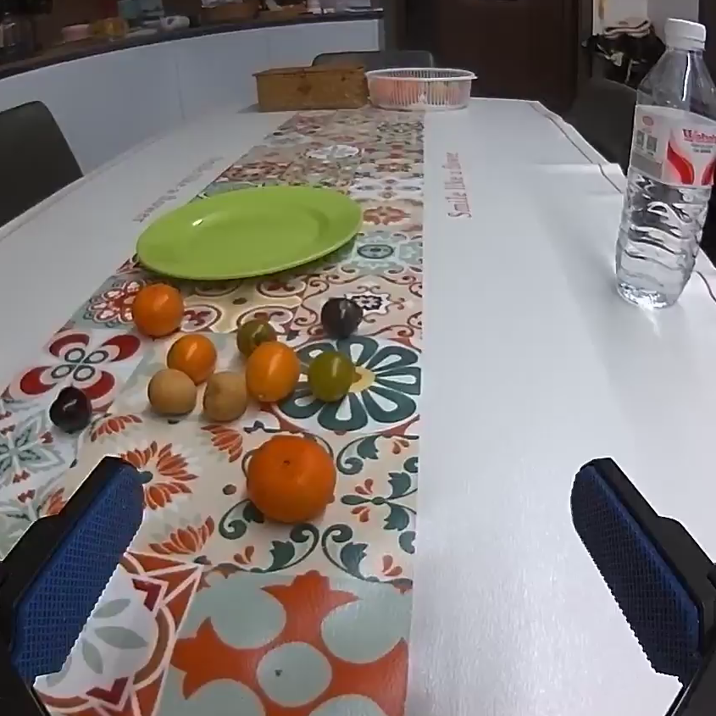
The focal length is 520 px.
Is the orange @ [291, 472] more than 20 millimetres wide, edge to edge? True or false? true
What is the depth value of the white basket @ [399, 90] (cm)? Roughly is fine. 111 centimetres
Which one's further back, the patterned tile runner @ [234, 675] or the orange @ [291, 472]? the orange
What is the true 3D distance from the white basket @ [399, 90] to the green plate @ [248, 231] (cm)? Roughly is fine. 75 centimetres
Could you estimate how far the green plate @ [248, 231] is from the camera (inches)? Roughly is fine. 20 inches
